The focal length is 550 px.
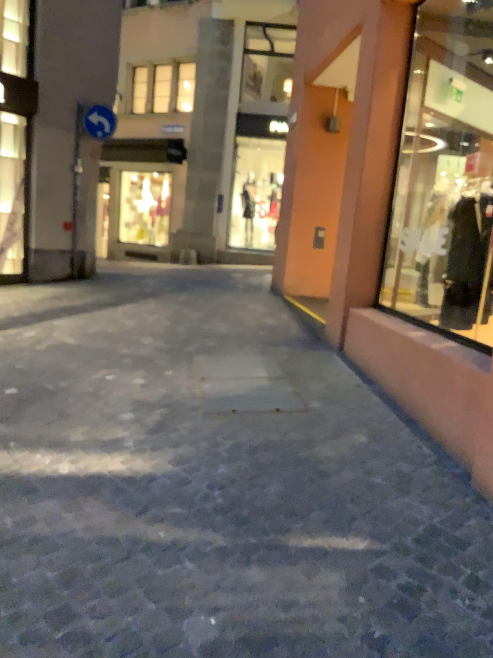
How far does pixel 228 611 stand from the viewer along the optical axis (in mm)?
1828

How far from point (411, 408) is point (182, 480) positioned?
166 cm

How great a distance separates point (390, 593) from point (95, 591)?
3.41 feet

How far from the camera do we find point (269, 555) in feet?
7.05

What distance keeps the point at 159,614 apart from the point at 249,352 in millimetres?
3205

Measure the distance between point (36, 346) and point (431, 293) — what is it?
3449 millimetres

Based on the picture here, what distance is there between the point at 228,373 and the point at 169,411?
0.89 metres

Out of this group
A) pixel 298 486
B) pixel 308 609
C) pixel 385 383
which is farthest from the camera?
pixel 385 383

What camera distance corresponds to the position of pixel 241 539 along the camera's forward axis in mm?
2242

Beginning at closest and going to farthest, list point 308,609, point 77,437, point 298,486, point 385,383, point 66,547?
1. point 308,609
2. point 66,547
3. point 298,486
4. point 77,437
5. point 385,383

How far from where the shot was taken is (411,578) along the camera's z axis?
81.1 inches

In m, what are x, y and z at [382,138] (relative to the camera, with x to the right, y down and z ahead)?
(1.20, -1.59, 4.82)

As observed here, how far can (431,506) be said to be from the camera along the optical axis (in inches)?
101

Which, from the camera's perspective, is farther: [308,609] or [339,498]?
[339,498]

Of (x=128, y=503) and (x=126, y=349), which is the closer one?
(x=128, y=503)

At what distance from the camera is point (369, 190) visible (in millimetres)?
4898

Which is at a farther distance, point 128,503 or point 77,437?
point 77,437

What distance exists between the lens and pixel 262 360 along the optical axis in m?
4.74

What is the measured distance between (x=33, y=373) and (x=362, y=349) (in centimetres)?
264

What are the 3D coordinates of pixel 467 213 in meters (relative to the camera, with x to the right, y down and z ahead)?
(1.70, -0.83, 4.23)

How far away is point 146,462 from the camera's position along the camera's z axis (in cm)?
288

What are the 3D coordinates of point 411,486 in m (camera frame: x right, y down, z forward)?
(0.82, 0.81, 2.74)

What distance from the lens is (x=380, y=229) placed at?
497 centimetres
